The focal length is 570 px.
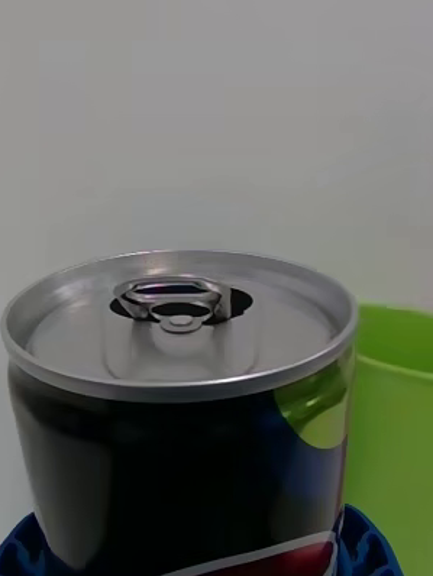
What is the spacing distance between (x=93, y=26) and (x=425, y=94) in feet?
0.875

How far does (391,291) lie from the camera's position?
0.509m

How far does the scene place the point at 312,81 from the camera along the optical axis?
0.432m

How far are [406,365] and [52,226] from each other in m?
0.318

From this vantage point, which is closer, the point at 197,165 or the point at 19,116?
the point at 19,116

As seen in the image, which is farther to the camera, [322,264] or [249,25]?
[322,264]

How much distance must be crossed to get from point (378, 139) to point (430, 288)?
14.9cm

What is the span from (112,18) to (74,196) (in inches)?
4.55

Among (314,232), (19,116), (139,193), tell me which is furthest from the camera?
(314,232)

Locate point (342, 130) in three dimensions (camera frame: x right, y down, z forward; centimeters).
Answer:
(9.7, -12.1, 45.1)

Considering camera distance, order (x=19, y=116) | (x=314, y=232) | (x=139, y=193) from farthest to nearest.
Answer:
(x=314, y=232)
(x=139, y=193)
(x=19, y=116)

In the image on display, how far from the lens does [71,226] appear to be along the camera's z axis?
39.2 centimetres

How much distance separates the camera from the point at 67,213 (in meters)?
0.389

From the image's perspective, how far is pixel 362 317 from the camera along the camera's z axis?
1.620 ft

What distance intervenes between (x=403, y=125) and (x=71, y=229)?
0.277m

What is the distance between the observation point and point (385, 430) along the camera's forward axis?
0.365m

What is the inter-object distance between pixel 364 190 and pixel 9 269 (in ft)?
0.928

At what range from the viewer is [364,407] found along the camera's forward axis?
0.369m

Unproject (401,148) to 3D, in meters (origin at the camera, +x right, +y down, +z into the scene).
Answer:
(0.151, -0.113, 0.475)

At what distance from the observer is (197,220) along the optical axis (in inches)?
16.73

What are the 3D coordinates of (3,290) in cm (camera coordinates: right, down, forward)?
(-14.6, 0.2, 38.6)

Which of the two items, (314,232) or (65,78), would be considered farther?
(314,232)

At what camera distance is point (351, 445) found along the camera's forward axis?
0.379 meters
